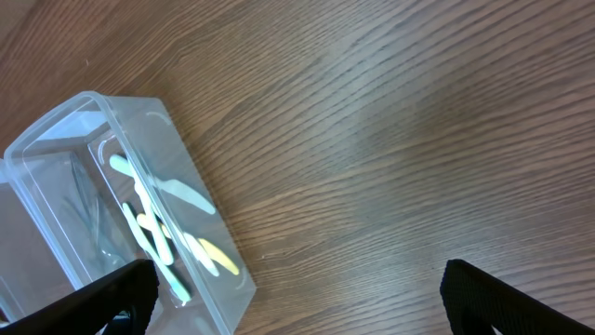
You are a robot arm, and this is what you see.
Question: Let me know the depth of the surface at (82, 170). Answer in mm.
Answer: Roughly 462 mm from the viewpoint.

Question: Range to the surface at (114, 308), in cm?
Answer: I'd estimate 7.5 cm.

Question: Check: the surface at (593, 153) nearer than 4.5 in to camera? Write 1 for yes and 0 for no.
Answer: 0

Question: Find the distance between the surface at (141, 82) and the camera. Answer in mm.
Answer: It's 392 mm away.

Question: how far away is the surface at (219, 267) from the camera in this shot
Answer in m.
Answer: It's about 0.407 m away.

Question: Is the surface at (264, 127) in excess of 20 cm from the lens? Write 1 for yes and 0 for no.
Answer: 1

